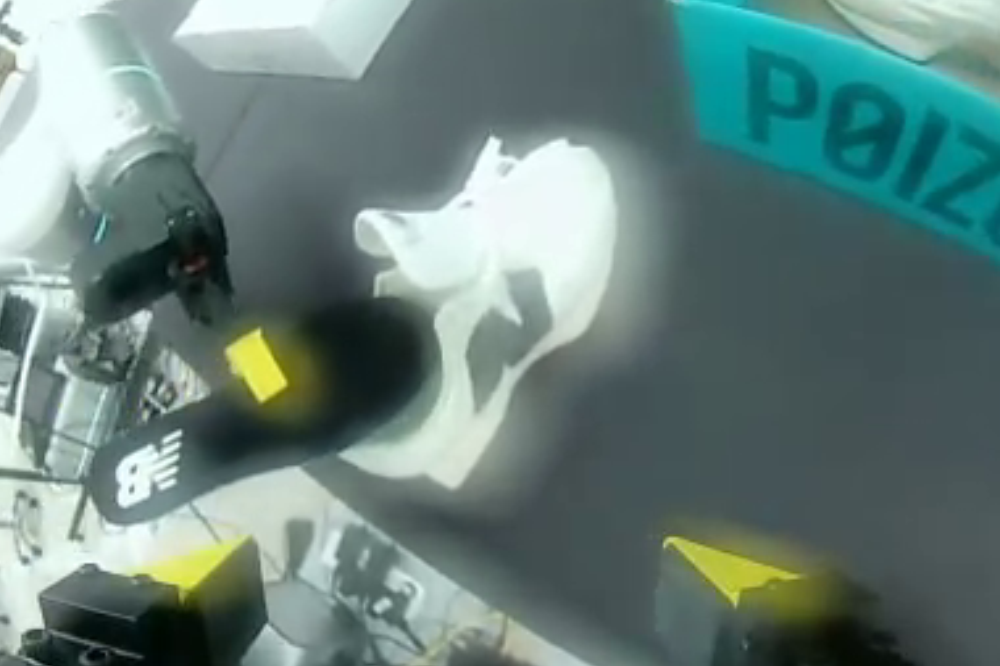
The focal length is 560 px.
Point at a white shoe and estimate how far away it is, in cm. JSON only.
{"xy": [511, 261], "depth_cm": 36.7}
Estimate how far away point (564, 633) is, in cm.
37.0
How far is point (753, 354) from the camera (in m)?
0.355
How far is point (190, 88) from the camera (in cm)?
79.3
